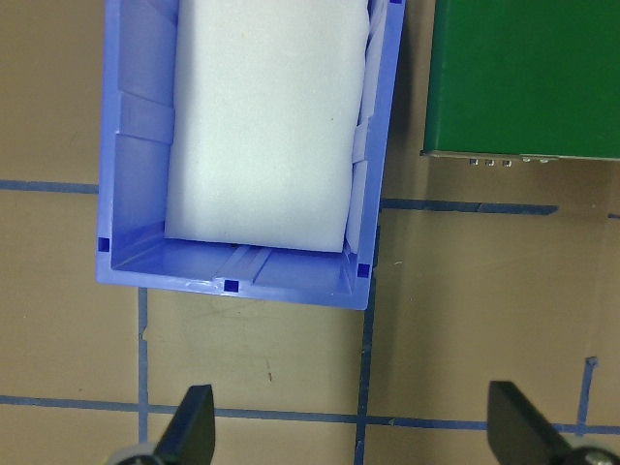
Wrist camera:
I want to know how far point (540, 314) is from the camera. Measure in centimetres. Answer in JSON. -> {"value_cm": 46.8}
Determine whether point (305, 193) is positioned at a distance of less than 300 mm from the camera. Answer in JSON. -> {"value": false}
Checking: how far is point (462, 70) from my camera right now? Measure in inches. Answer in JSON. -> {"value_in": 14.5}
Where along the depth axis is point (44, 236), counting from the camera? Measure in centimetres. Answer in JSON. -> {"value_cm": 47.1}
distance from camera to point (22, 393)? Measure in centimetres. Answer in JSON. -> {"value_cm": 49.8}
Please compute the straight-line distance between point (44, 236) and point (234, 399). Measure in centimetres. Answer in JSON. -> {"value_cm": 26.7}
